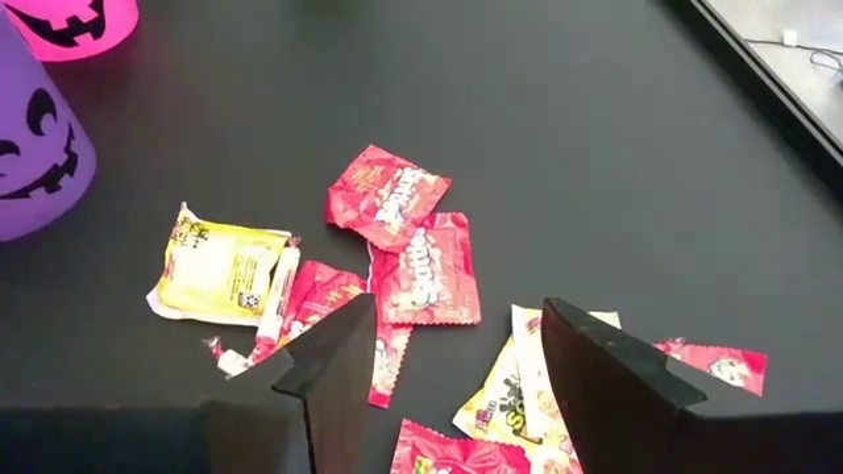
Q1. Would a robot be mistaken if it reported that the yellow packet seen at (x=220, y=256) appears left of the red packet seen at (x=385, y=195) in the camera image?
A1. No

Q2. On a slide of this picture viewed from its printed side, which way from the yellow packet seen at (x=220, y=256) is the red packet seen at (x=385, y=195), left or right?
A2. Right

